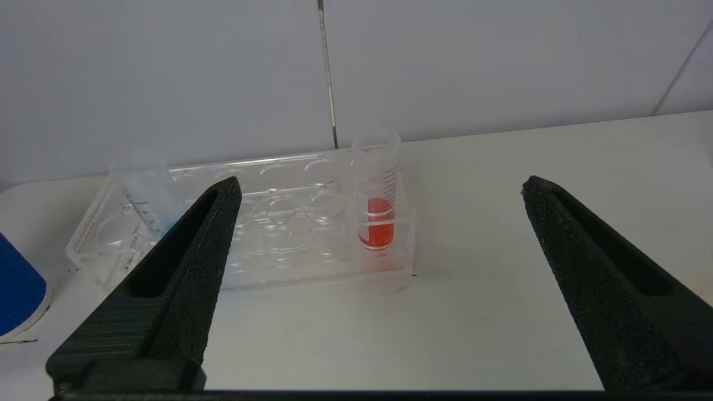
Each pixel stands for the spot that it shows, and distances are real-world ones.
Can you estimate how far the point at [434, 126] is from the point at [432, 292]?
It comes to 21.9 cm.
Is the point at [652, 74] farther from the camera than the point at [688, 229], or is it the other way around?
Farther: the point at [652, 74]
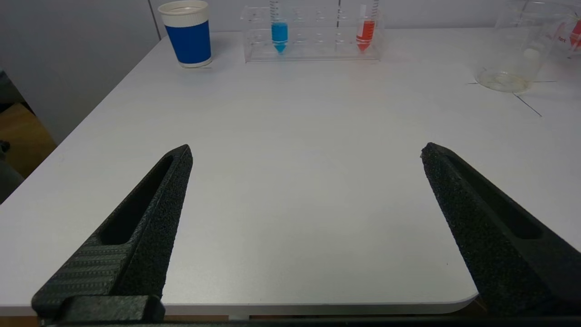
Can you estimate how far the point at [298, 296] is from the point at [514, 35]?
It comes to 47.1 cm.
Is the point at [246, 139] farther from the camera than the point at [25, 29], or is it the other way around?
Farther: the point at [25, 29]
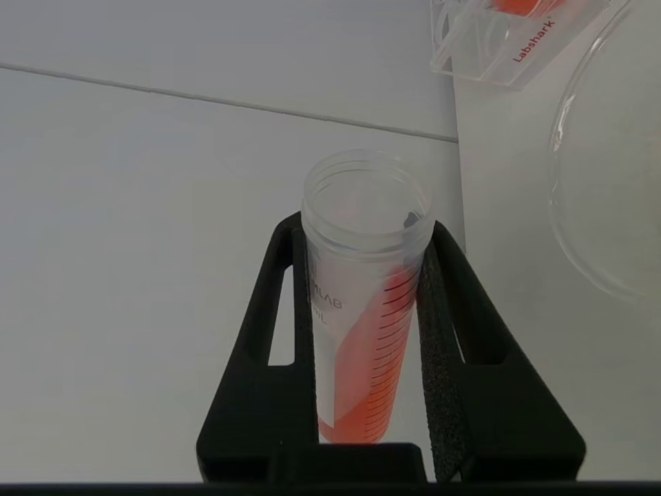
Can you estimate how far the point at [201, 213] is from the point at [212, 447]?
It comes to 32.4 cm.
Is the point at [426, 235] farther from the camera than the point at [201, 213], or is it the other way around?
Farther: the point at [201, 213]
